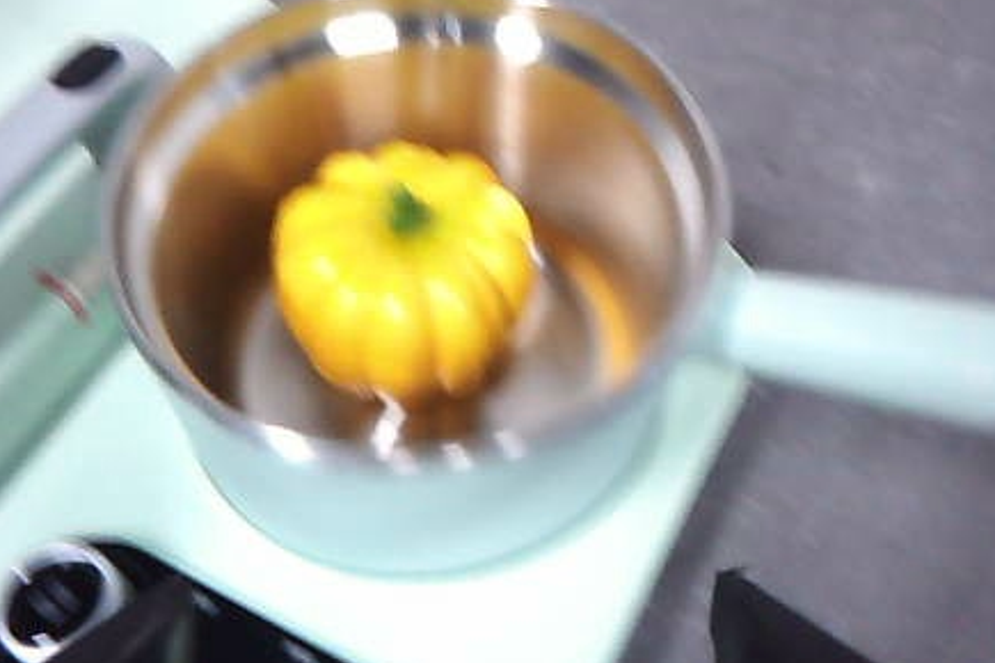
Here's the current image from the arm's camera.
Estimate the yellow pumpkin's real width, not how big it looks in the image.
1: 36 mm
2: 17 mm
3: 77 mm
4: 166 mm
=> 3
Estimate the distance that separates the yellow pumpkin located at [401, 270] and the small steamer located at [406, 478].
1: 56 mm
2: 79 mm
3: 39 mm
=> 2
